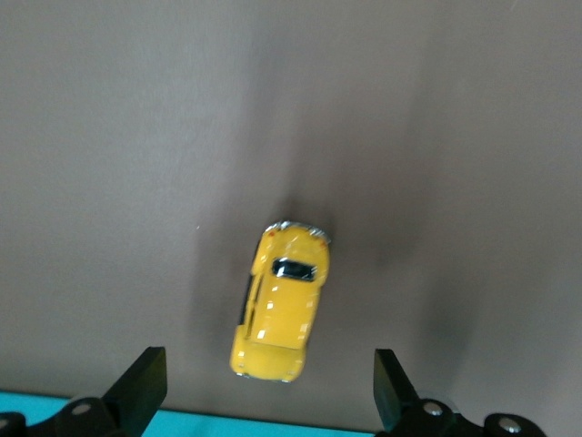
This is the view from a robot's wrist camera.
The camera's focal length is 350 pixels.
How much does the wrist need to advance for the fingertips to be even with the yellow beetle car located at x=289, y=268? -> 30 millimetres.
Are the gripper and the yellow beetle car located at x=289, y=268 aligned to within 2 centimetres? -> No.
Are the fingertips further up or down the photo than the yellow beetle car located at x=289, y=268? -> Down.
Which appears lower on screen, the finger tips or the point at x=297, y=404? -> The point at x=297, y=404.
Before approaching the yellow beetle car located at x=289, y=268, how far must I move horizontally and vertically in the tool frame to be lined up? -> 8 millimetres right and 35 millimetres up.
